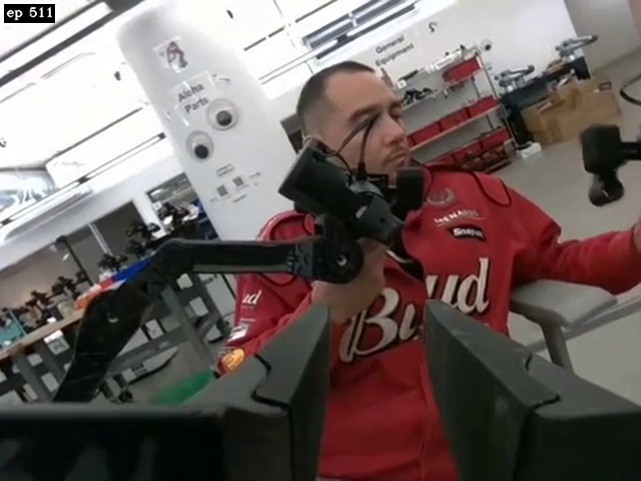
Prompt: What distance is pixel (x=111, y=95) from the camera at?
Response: 4.97 m

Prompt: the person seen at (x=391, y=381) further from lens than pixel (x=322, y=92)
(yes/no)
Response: no

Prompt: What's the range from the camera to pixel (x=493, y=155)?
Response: 5.71 m

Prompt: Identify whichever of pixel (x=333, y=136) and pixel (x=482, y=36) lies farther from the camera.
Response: pixel (x=482, y=36)

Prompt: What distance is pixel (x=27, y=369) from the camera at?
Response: 3.58 m

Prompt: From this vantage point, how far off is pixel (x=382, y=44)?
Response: 5.22 m

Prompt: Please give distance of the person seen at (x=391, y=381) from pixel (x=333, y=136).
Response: 0.39 m

